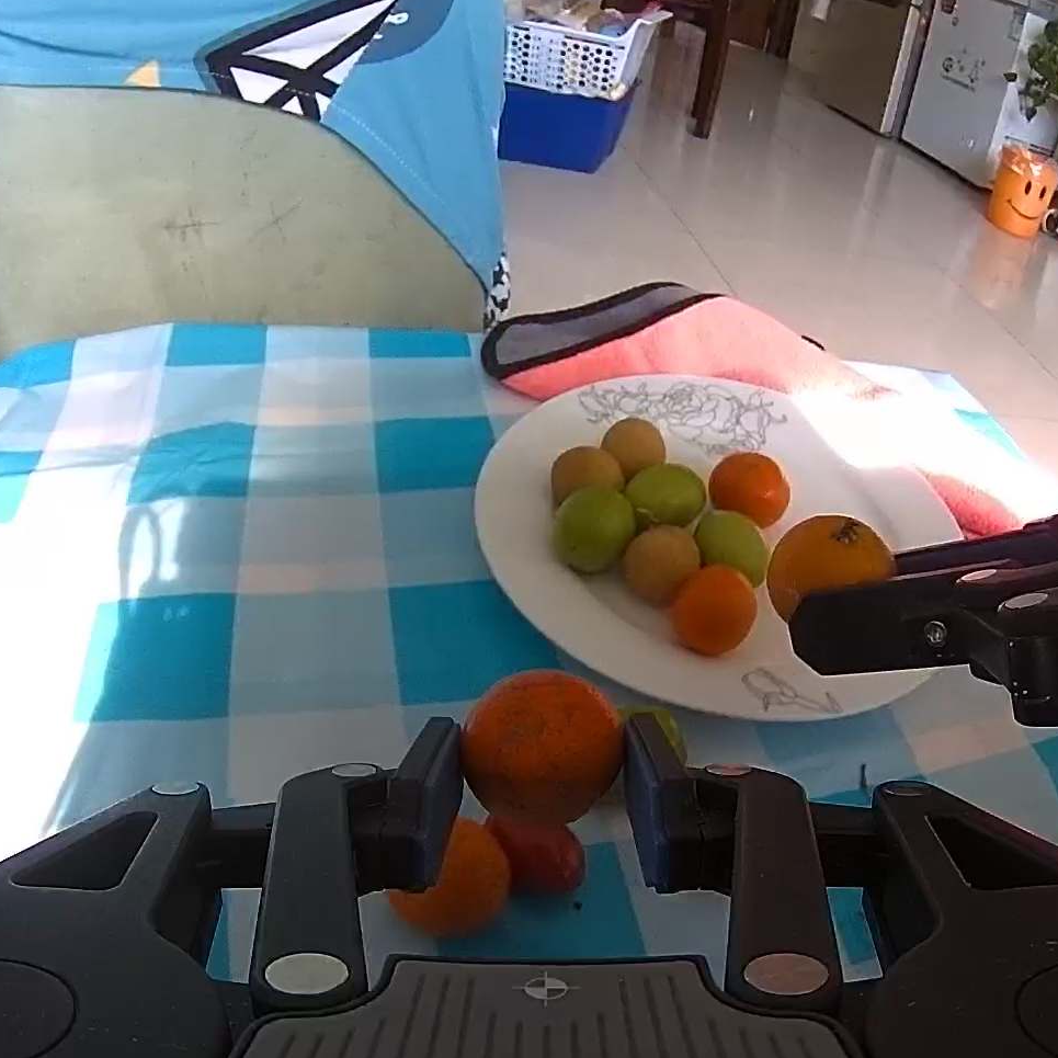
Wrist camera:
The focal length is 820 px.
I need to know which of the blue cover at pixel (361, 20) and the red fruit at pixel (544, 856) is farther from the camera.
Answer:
the blue cover
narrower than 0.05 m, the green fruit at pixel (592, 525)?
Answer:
yep
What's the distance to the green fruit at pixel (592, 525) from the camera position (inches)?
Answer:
about 11.5 in
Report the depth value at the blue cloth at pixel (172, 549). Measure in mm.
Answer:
about 300 mm
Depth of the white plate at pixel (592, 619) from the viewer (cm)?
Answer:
about 28.1 cm
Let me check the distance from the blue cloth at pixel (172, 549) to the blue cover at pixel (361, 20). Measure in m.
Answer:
about 0.265 m
